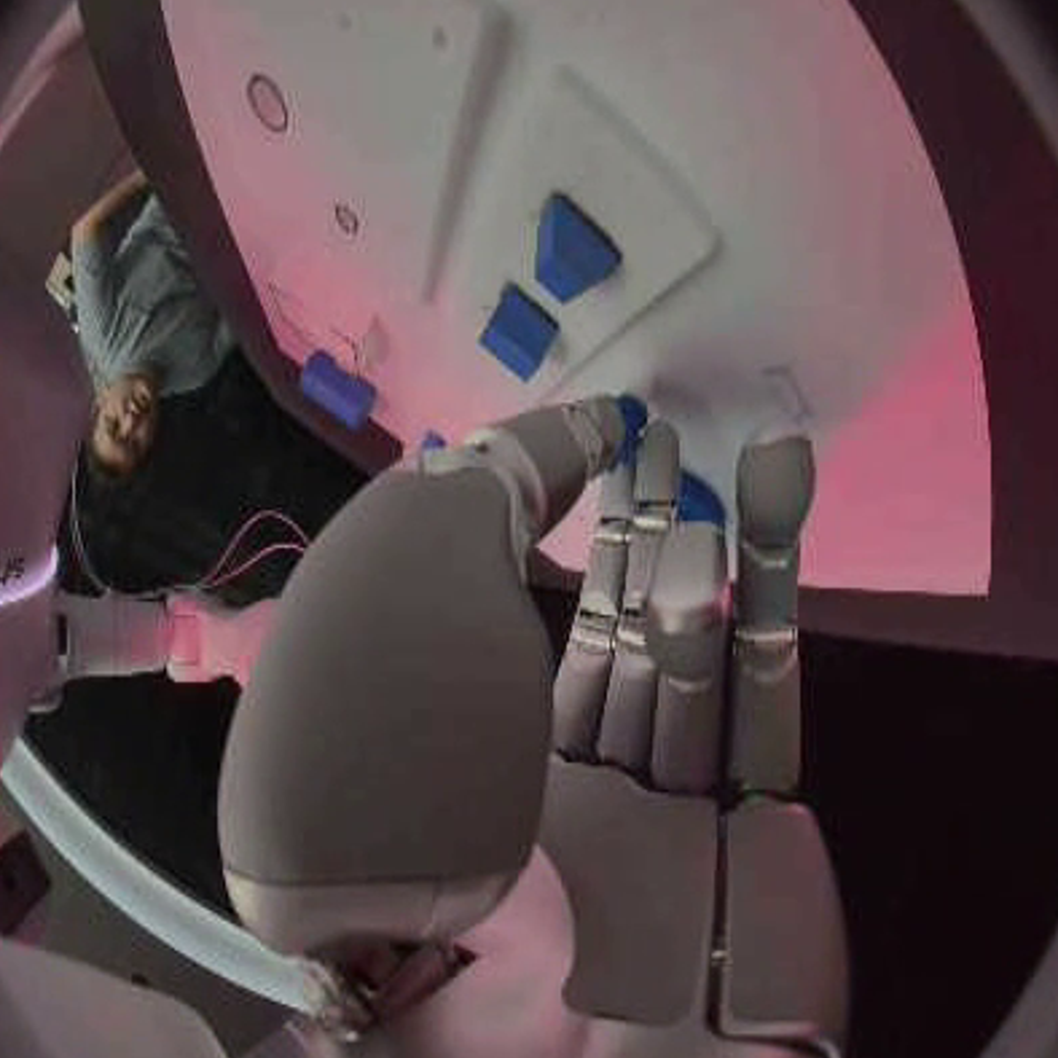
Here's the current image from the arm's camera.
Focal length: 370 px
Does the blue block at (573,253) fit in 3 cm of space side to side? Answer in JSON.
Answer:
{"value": true}
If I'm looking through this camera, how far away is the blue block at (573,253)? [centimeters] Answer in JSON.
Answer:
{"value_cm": 7.7}
